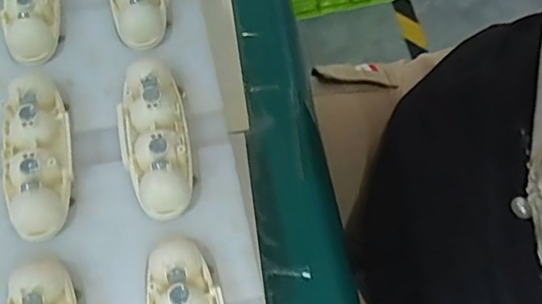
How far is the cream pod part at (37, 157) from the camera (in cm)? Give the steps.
Edges: (37, 72), (37, 240)
Actual span ≈ 6.2 cm
Span in pixels = 240 - 72 = 168 px
Focal length ≈ 560 px
Depth = focal length · actual span / span in pixels = 560 · 6.2 / 168 = 20.7 cm
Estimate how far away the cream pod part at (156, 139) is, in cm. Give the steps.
Edges: (144, 58), (165, 220)
Actual span ≈ 6.2 cm
Span in pixels = √((165 - 144)² + (220 - 58)²) = 163 px
Depth = focal length · actual span / span in pixels = 560 · 6.2 / 163 = 21.3 cm
